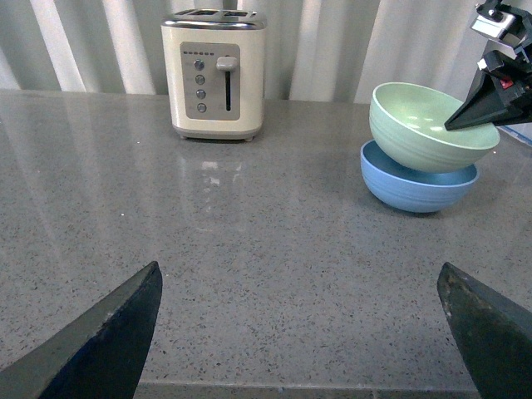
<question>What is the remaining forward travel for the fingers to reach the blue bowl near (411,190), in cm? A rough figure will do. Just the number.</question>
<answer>23</answer>
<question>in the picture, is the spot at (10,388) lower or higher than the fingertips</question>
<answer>lower</answer>
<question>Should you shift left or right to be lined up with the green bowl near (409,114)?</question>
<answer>right</answer>
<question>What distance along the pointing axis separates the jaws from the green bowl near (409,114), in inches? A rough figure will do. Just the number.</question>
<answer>14</answer>
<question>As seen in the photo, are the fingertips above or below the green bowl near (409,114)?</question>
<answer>below</answer>
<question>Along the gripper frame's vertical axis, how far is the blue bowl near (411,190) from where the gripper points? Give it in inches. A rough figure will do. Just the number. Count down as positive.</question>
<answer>+4</answer>
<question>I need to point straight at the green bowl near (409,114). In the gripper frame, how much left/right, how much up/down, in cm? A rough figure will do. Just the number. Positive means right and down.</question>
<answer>+18, +4</answer>
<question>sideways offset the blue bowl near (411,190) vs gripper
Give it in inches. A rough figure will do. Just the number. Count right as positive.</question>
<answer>+6</answer>
